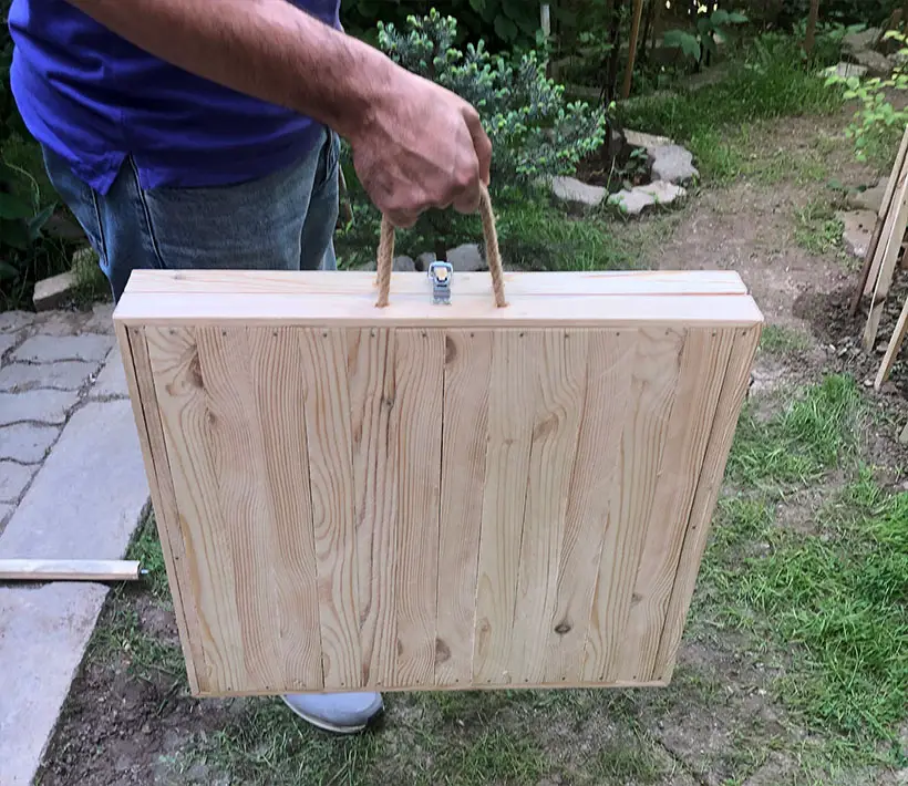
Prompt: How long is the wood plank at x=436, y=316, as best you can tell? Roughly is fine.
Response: 0.5 meters

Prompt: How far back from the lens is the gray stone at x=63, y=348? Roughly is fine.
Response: 2.2 meters

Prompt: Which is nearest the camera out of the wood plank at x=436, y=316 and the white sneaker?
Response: The wood plank

